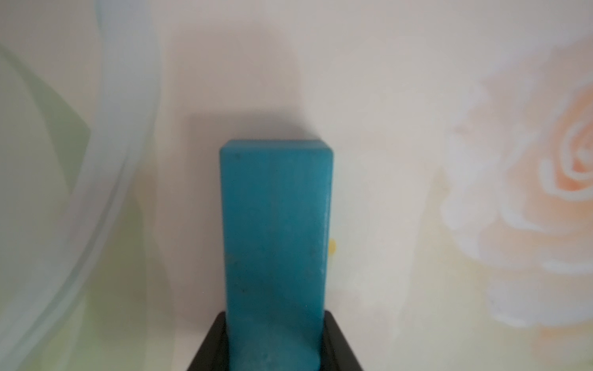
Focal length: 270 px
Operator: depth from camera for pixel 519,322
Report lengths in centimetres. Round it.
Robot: 11 centimeters
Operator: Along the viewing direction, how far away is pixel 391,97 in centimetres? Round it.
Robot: 8 centimeters
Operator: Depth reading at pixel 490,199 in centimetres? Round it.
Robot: 9 centimeters
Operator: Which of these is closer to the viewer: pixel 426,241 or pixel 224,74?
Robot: pixel 224,74
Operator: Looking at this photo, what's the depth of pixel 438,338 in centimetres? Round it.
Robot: 11 centimeters
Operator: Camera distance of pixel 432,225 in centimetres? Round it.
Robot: 9 centimeters
